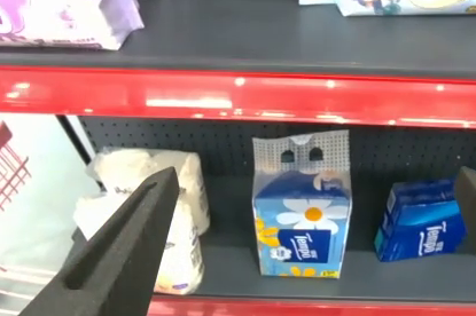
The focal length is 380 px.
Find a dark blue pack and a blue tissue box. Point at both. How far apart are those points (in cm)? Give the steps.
Dark blue pack: pixel (423, 221), depth ≈ 58.3 cm
Blue tissue box: pixel (302, 221), depth ≈ 53.1 cm
Difference in the image plane ≈ 18.8 cm
Depth difference = 58.3 − 53.1 = 5.2 cm
Straight-line distance = √(difference in the image plane² + depth difference²) = √(18.8² + 5.2²) = 19.5 cm
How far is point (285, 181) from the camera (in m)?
0.517
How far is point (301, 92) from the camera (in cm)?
31.4
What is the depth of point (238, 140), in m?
0.737
